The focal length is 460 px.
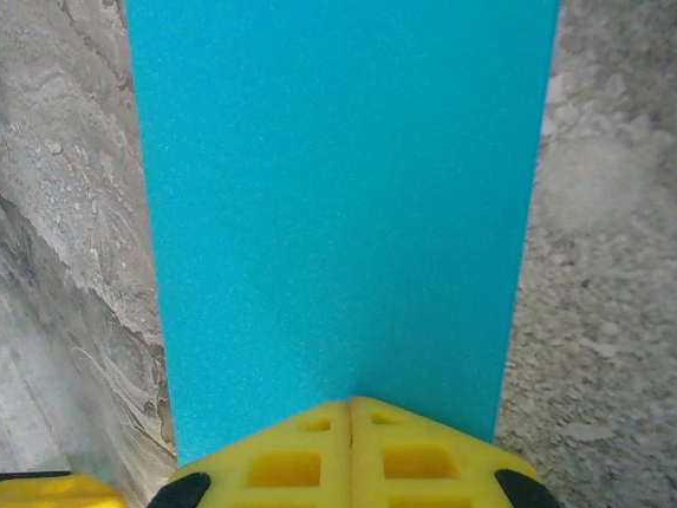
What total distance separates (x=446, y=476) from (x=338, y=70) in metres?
0.068

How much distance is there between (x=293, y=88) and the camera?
0.086 meters

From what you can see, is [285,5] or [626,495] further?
[285,5]

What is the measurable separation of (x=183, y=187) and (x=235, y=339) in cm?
4.1

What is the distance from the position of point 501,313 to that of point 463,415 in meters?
0.020

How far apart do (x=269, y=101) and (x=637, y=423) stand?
0.264 ft

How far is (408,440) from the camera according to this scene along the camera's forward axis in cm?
7.2

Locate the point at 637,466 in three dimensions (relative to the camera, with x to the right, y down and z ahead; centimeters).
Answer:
(4.0, 2.8, 6.0)

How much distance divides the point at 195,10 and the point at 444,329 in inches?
3.34

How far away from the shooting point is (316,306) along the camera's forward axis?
0.312 ft

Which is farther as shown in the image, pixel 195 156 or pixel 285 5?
pixel 195 156

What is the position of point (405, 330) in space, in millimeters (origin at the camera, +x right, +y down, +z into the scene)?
(12, 13, 81)

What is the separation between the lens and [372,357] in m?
0.088

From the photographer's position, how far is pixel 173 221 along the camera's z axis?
0.126 meters

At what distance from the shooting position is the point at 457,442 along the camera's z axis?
2.80 inches

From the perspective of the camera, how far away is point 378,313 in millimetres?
84

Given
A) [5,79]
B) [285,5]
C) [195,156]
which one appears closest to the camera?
[285,5]

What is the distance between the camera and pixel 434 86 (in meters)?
0.068

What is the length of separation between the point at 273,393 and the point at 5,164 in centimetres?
18.9

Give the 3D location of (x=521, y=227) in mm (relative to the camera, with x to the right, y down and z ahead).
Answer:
(25, -4, 63)

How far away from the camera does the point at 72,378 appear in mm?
221

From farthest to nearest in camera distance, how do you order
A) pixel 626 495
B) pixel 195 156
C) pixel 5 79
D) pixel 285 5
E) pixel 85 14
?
pixel 5 79
pixel 85 14
pixel 195 156
pixel 285 5
pixel 626 495
